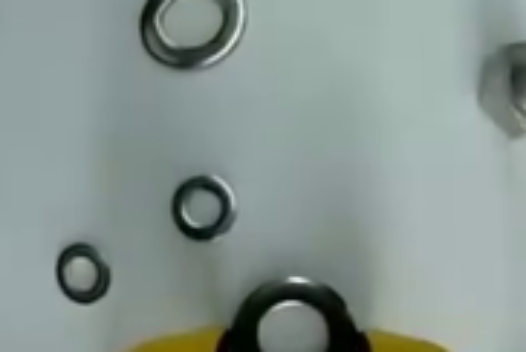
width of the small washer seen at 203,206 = 19 mm
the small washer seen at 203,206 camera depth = 130 mm
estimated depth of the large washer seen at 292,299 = 123 mm
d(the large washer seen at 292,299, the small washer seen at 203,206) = 38 mm
